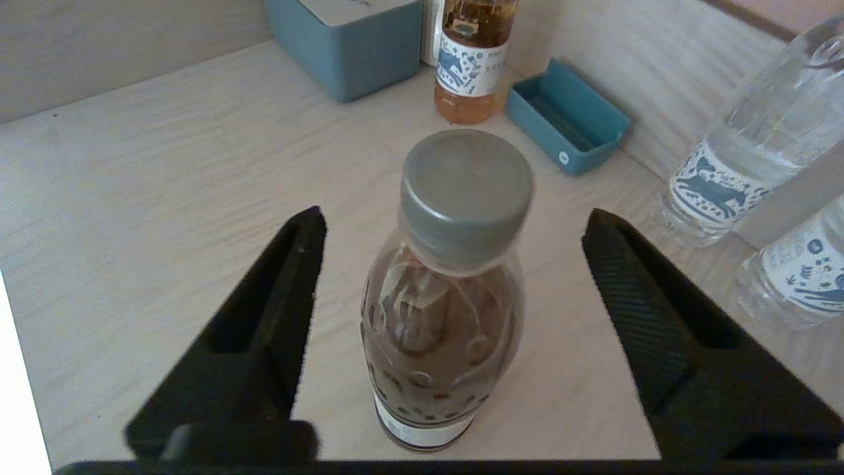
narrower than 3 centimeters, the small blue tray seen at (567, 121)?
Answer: no
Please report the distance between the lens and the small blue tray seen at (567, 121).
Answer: 43.7 centimeters
